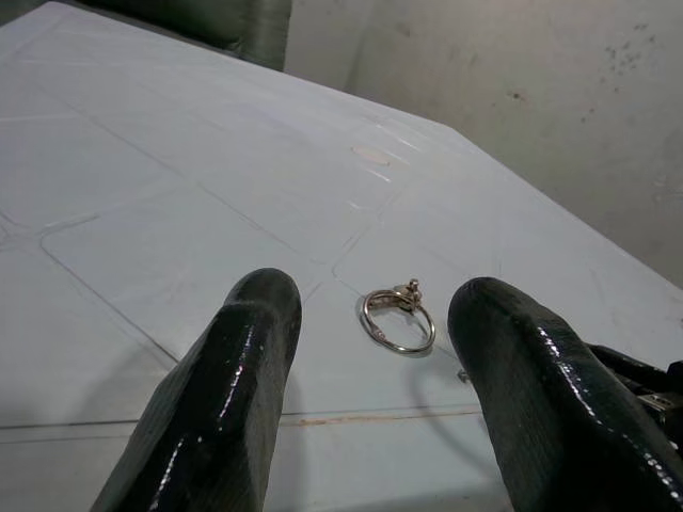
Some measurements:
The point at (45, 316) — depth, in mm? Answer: 154 mm
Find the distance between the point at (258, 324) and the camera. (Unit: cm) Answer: 7.3 cm
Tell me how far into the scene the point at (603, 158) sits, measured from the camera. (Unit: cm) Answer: 88.7 cm
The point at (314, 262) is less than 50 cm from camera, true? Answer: Yes
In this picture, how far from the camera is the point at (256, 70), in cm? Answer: 73.1 cm
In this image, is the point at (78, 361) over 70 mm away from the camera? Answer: Yes
